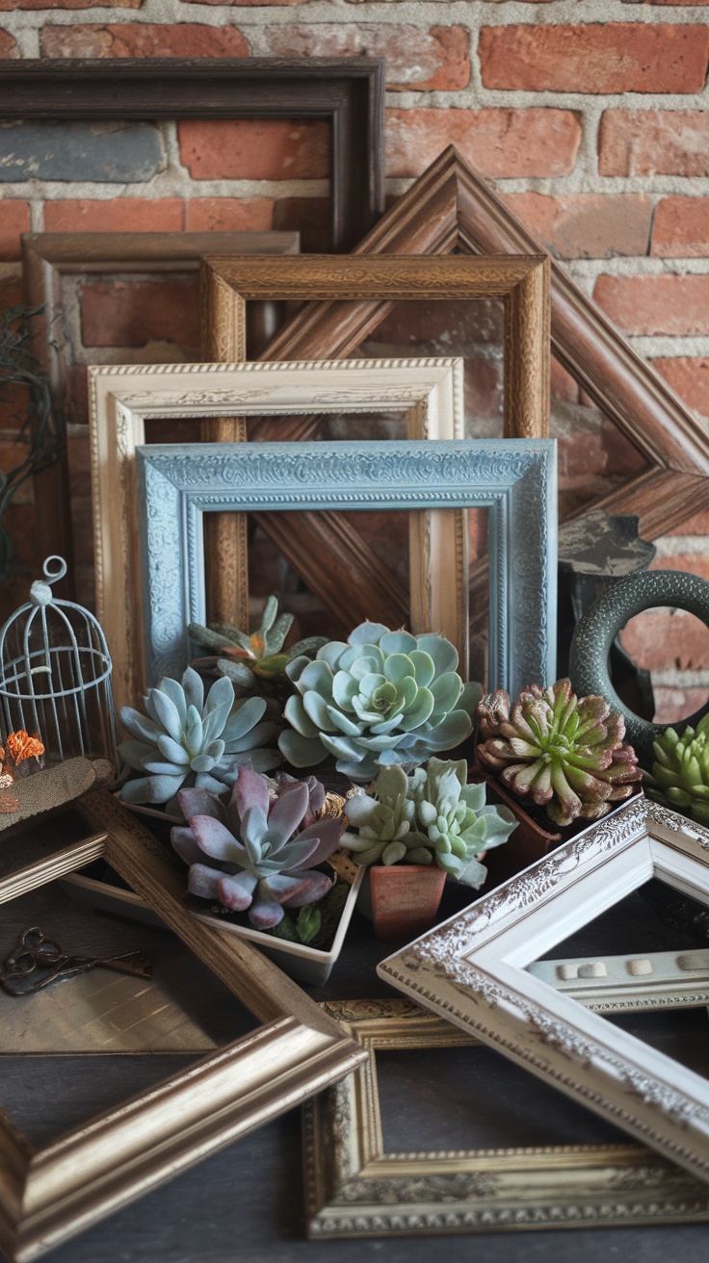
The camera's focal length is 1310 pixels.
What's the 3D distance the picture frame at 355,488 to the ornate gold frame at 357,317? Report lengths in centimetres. roughly 15.6cm
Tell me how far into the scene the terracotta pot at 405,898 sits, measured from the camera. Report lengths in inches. roughly 33.4in
